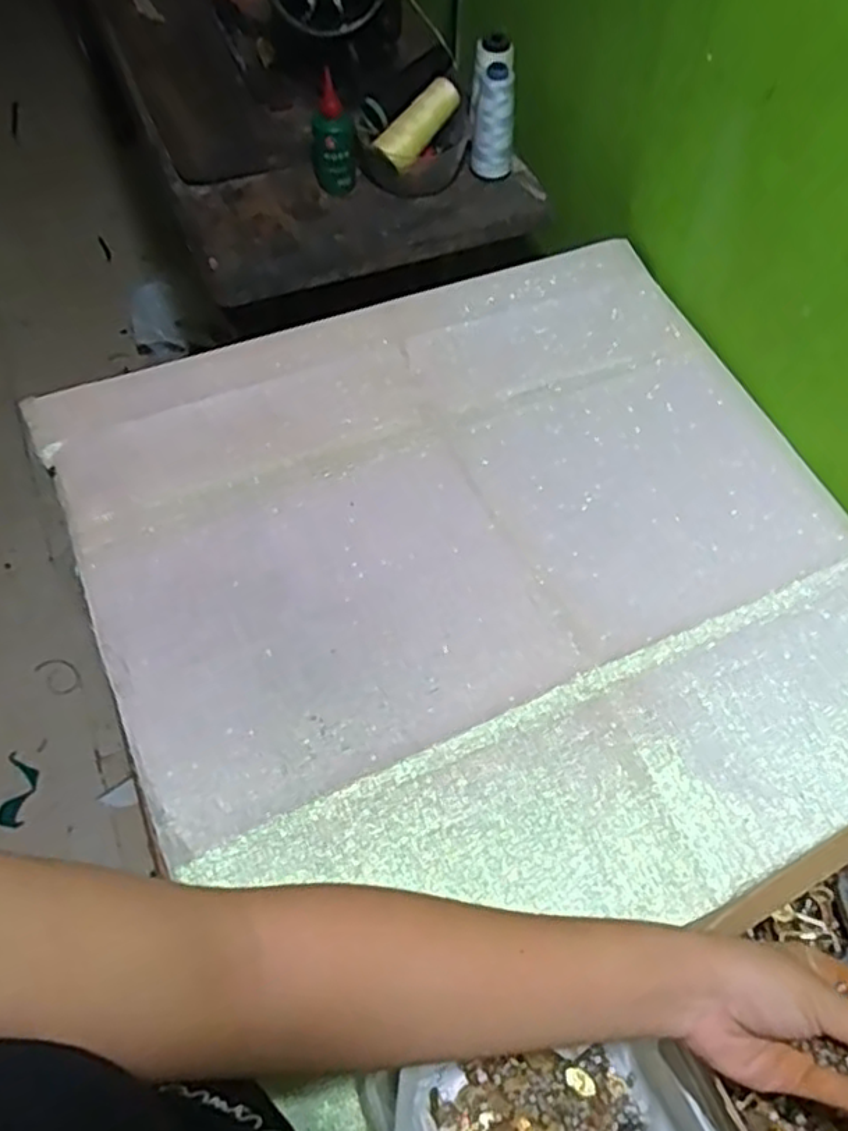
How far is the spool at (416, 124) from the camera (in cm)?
87.3
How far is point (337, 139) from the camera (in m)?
0.836
